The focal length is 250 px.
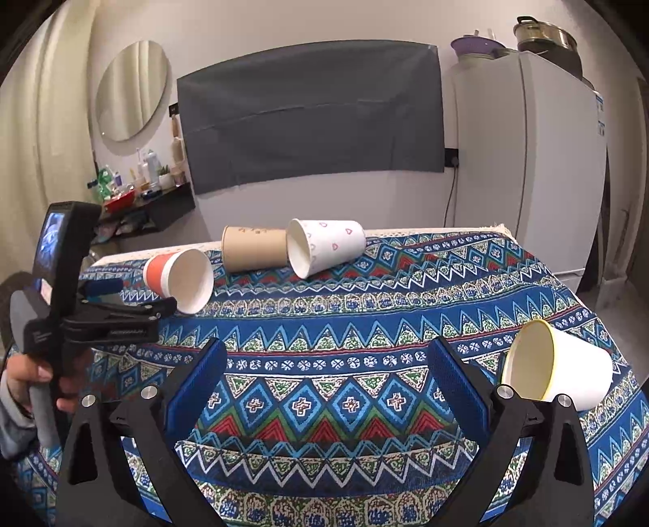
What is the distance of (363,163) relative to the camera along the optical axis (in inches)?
37.48

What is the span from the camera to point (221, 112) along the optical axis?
0.841m

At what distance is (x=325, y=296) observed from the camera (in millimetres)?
281

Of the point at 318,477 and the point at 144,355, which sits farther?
the point at 144,355

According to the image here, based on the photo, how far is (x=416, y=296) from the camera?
10.50 inches

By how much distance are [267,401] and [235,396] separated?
0.096 ft

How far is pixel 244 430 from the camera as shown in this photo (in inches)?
5.87

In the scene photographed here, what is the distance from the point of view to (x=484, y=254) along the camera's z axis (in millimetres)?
317

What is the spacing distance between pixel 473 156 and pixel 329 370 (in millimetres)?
975

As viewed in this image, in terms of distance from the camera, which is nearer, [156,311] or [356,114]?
[156,311]

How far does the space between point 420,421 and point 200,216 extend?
1.206 meters

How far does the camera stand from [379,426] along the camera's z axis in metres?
0.147

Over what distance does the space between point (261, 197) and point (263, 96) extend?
0.448 metres

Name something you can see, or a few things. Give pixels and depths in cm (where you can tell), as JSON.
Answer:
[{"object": "white fridge", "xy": [527, 162]}, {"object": "dark cloth-covered screen", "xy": [312, 114], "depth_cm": 85.0}, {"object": "cluttered black shelf", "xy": [150, 207], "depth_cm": 79.0}, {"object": "yellow-rimmed white cup", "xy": [560, 367]}]

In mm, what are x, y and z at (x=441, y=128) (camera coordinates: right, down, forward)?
(502, -590, 844)

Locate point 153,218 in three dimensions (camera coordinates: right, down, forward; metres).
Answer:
(-0.665, -0.200, 0.809)

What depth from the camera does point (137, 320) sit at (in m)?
0.151

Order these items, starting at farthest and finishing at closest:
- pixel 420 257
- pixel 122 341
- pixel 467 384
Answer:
pixel 420 257, pixel 122 341, pixel 467 384
